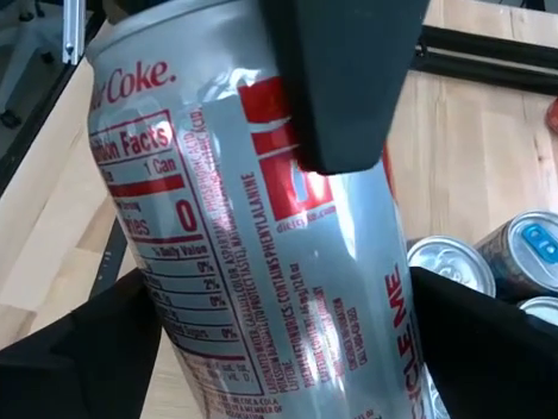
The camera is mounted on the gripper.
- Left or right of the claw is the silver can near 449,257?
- right
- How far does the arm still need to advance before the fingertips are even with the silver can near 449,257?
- 0.112 m
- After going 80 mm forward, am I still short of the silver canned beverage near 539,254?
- yes
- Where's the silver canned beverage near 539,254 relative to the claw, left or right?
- right
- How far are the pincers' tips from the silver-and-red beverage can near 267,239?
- 0.046 m
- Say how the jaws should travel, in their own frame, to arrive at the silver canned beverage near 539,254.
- right 0.154 m / down 0.044 m / forward 0.105 m
